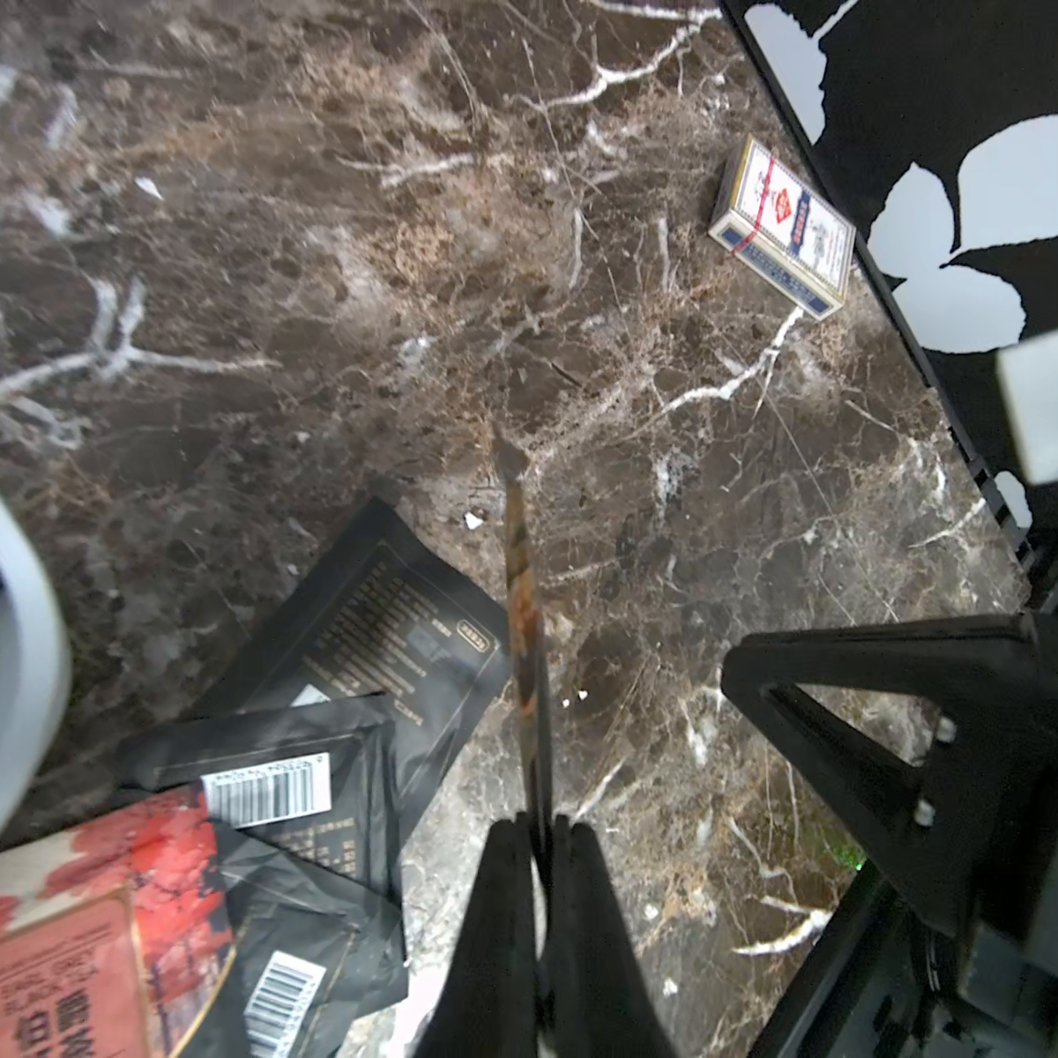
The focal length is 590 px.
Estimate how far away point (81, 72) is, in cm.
20.5
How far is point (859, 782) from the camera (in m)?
0.161
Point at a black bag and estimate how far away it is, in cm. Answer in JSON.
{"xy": [385, 622], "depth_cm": 21.0}
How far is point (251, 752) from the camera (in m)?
0.183
